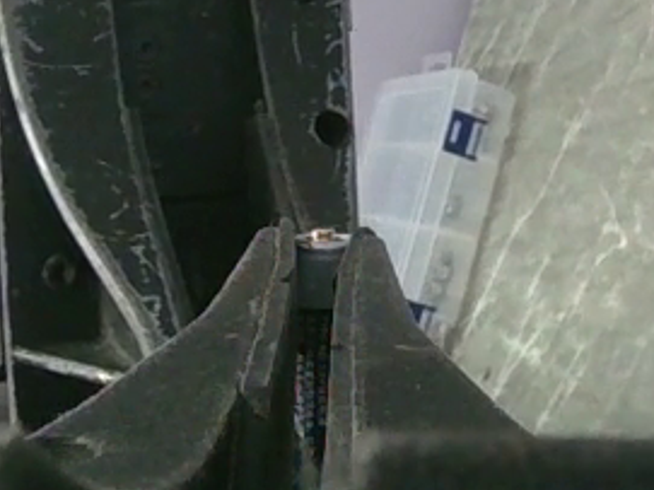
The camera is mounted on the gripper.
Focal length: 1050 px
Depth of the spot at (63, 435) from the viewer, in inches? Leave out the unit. 3.1
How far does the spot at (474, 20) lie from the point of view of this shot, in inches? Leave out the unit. 29.4
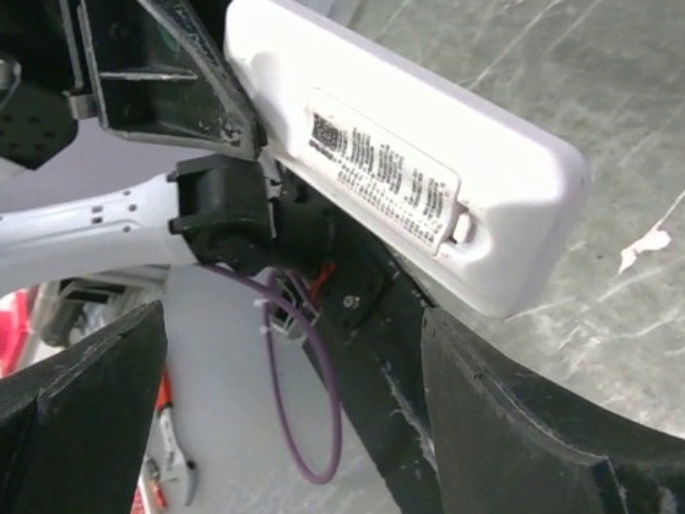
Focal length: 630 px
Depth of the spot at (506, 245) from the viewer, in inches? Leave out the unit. 5.8
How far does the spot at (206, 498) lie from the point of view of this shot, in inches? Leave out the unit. 26.4
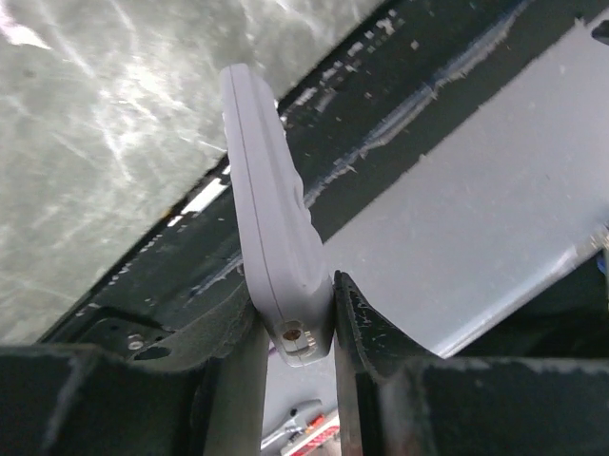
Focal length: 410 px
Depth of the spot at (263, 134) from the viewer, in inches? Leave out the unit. 5.6
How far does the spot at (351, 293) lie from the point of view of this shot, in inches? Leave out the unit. 4.5
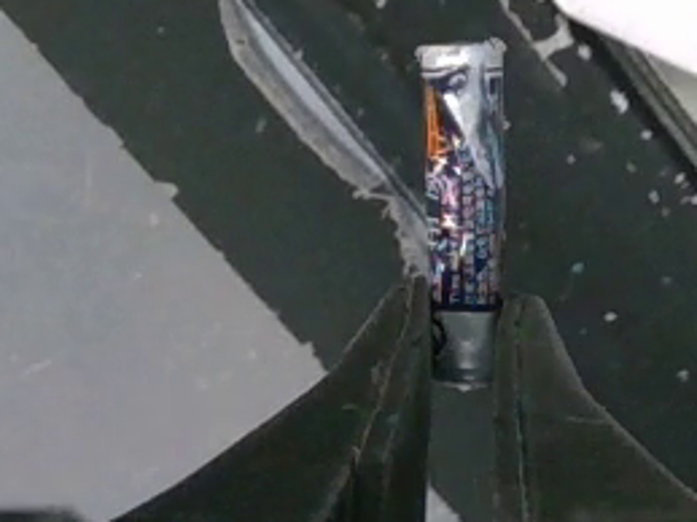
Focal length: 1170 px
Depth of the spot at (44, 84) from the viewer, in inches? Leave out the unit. 12.4
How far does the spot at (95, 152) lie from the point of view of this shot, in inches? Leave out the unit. 12.6
